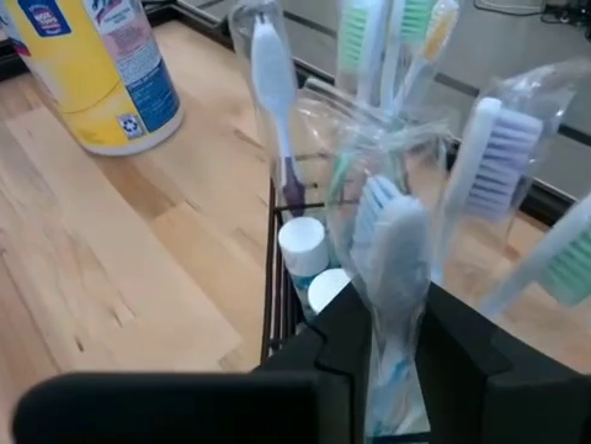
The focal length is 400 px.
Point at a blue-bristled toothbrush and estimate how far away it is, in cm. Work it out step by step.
Location: (501, 137)
Edges: (447, 184), (513, 206)
Apparent size = √((513 − 447)² + (206 − 184)²) = 70 px
Actual size ≈ 1.7 cm
Distance = focal length × actual size ÷ apparent size = 400 × 1.7 ÷ 70 = 9.7 cm
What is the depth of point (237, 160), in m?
0.39
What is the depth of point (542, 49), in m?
2.27
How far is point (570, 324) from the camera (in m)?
0.27
